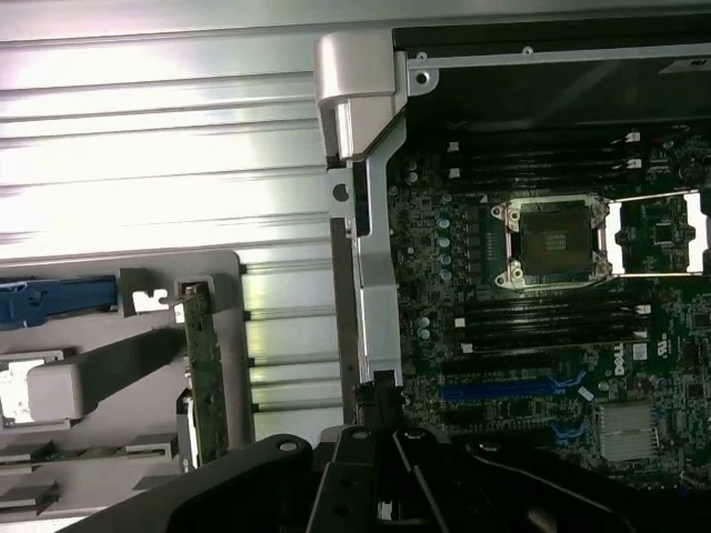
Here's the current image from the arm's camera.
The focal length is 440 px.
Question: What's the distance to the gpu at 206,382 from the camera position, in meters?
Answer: The depth is 0.311 meters.

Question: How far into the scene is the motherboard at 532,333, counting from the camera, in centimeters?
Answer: I'd estimate 35.4 centimeters.

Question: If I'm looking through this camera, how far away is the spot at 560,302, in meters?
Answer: It's roughly 0.355 meters from the lens.

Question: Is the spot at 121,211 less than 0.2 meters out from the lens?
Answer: No

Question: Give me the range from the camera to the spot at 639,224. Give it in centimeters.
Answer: I'd say 35.6 centimeters.

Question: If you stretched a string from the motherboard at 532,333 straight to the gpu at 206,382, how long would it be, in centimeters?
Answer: Somewhere around 25.6 centimeters.

